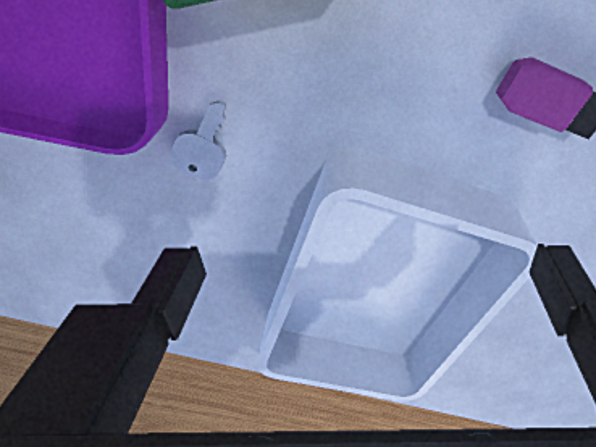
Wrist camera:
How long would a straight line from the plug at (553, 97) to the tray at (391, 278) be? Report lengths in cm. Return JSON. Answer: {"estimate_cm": 13}
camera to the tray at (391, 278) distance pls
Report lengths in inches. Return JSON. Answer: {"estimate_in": 9}
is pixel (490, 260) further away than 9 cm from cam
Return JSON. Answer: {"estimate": true}
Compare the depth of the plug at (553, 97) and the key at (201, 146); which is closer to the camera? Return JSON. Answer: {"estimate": "plug"}
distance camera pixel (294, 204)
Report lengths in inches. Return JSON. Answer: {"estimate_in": 8}
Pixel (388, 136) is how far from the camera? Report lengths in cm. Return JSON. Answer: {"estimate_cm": 18}
